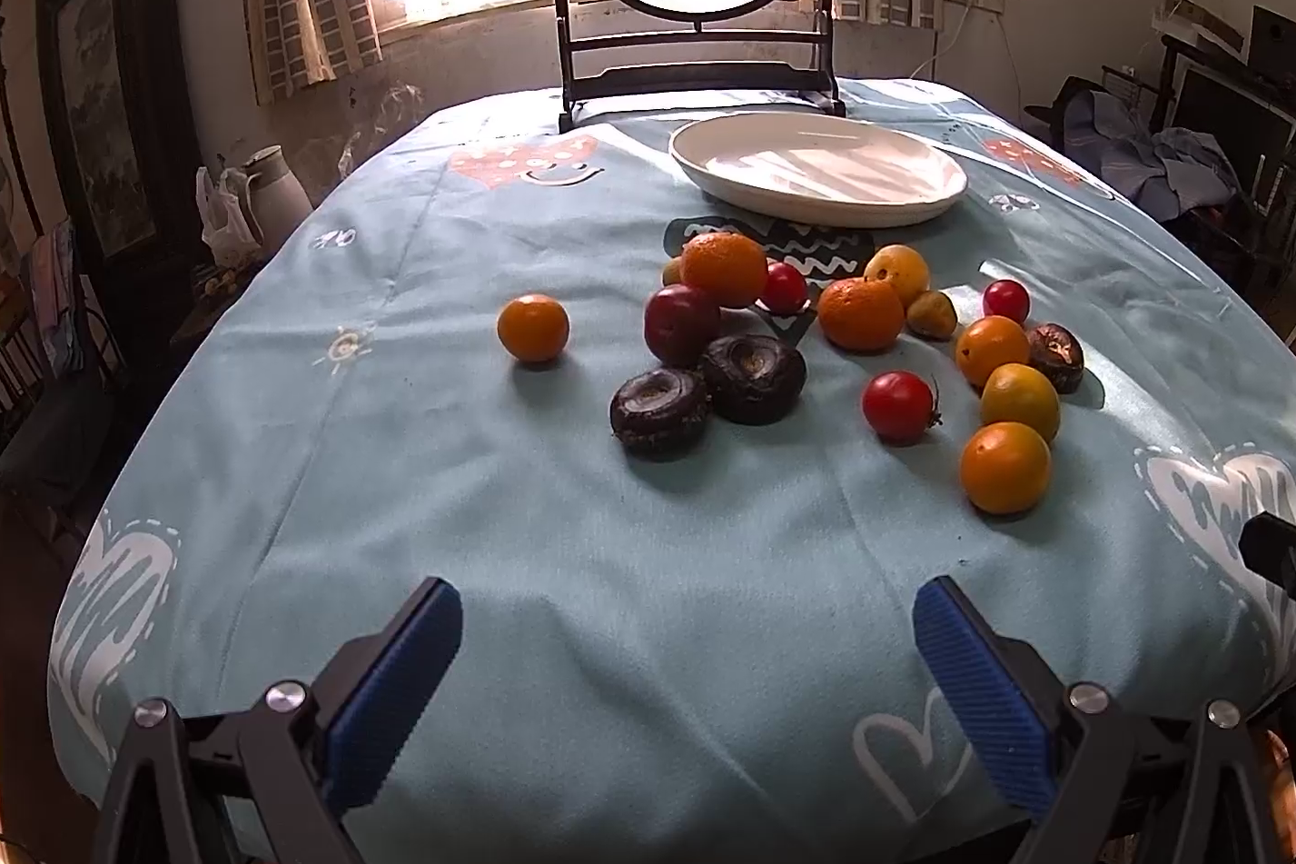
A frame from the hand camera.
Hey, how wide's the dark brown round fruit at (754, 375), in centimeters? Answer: 4.4
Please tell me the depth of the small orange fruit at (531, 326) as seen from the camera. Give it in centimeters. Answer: 26.5
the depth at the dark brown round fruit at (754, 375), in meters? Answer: 0.239
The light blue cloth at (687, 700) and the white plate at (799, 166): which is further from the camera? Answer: white plate
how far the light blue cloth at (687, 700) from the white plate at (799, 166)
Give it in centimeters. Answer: 45.9
